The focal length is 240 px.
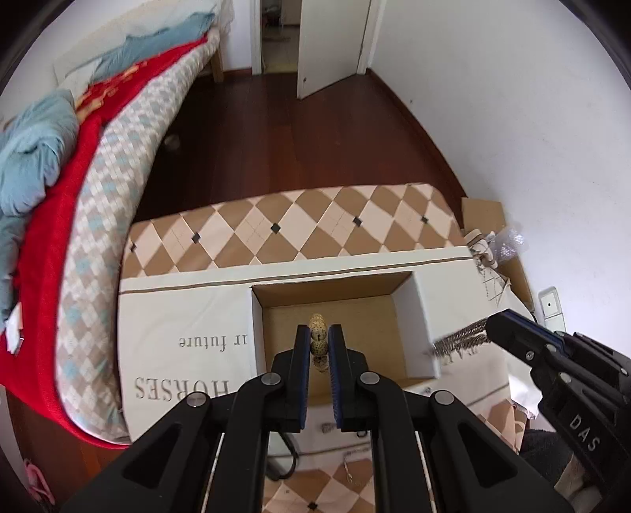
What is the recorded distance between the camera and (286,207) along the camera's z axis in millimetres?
353

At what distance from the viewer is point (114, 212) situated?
0.340 metres

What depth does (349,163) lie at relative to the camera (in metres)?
1.030

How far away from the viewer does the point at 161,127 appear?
0.496 m

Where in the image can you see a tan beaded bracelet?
(318,334)

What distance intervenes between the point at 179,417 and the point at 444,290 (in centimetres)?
35.2

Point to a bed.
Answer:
(99, 197)

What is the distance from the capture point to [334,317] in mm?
293

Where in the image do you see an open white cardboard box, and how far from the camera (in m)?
[426, 316], 0.230 m

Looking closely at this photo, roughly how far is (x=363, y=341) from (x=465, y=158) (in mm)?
1030

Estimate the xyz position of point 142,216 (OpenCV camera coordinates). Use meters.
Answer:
(-0.765, -0.222, 0.841)

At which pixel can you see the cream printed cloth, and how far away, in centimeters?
(178, 316), 27.5 centimeters

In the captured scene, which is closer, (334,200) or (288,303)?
(288,303)

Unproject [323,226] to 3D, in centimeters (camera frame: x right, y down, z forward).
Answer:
(0.9, -6.0, 34.6)

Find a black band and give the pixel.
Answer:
(288,462)

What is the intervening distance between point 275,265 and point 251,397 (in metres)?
0.251

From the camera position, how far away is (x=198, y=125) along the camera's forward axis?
1105 mm

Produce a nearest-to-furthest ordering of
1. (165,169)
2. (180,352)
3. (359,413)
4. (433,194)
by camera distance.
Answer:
(359,413) < (180,352) < (433,194) < (165,169)

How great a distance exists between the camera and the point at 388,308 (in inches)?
11.93

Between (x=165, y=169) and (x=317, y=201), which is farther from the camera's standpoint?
(x=165, y=169)

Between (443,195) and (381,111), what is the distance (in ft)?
2.419

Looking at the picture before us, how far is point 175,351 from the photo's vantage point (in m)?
0.257
